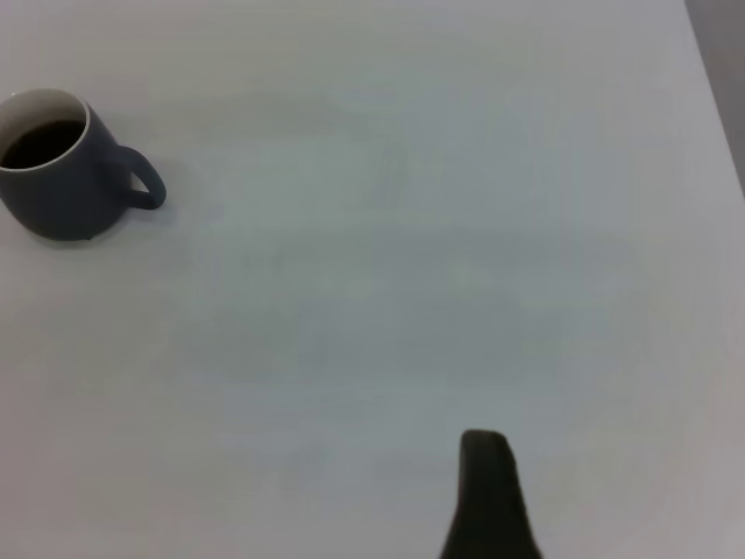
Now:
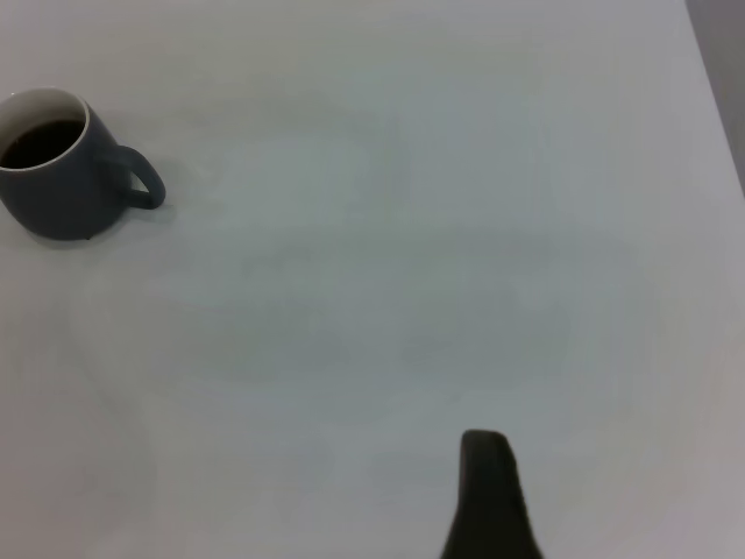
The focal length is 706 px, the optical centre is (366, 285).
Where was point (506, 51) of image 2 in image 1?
[506, 52]
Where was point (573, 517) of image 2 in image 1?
[571, 517]
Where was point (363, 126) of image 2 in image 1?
[363, 126]
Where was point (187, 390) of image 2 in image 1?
[188, 390]
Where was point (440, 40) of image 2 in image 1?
[440, 40]
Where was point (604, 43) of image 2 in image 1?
[603, 44]
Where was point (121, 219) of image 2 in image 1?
[122, 219]
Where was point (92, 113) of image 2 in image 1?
[93, 114]
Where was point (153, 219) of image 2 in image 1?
[153, 219]
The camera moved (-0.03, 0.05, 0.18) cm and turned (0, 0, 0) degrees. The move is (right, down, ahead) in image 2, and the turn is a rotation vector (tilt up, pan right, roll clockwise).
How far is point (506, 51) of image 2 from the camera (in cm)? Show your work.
Same point in image 1: (506, 52)
Lens distortion: small
Corrected for the turn = (506, 52) rotated by (0, 0, 0) degrees = (506, 52)
Parallax in y = 52 - 51 = 1 px, too small to triangulate
Depth by eye ≈ 65.7 cm
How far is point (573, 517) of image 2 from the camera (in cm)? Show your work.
Same point in image 1: (571, 517)
Lens distortion: small
Corrected for the turn = (571, 517) rotated by (0, 0, 0) degrees = (571, 517)
Parallax in x = 571 - 573 = -2 px, too small to triangulate
Depth by eye ≈ 45.6 cm
